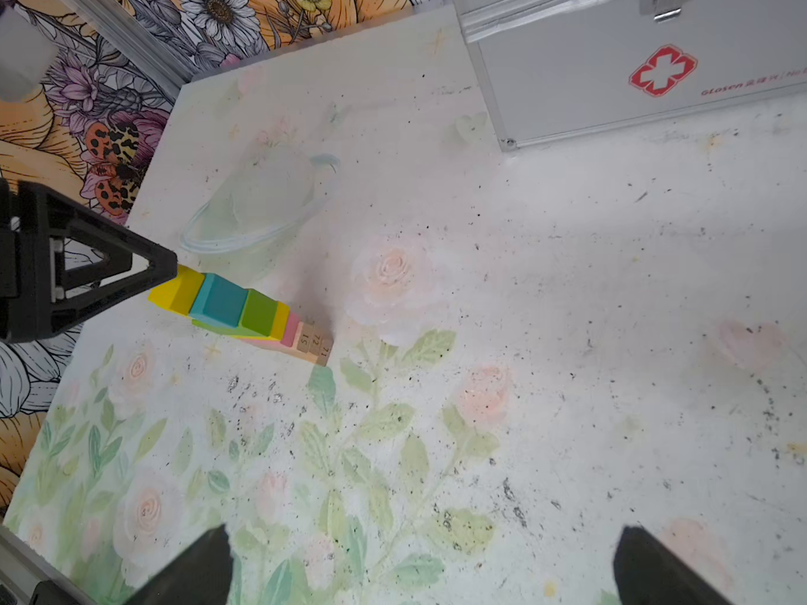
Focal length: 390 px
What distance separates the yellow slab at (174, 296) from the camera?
0.278 m
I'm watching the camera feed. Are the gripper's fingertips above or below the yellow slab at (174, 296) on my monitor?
below
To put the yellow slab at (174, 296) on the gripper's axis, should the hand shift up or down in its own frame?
down
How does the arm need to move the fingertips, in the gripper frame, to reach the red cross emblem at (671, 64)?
0.174 m to the right, 0.116 m up, 0.255 m forward
